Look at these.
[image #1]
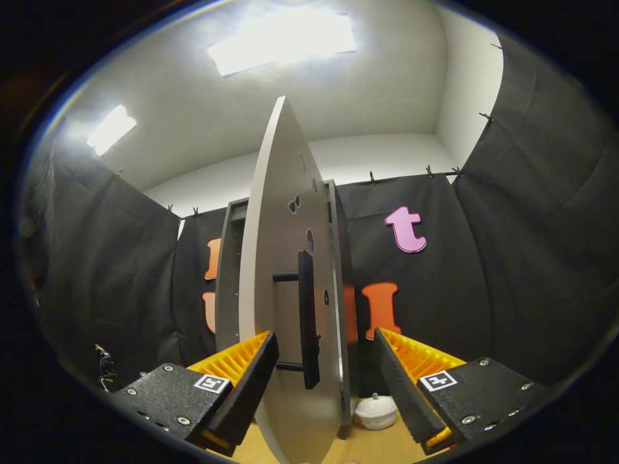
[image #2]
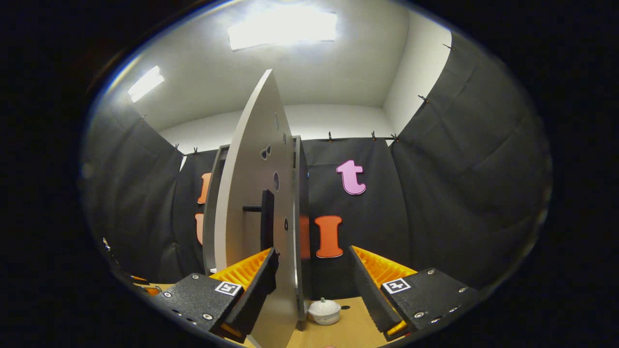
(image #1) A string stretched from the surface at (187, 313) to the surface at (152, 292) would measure 0.209 metres.
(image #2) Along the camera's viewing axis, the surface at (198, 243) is 0.491 metres out.
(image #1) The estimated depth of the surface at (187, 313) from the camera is 0.604 metres.
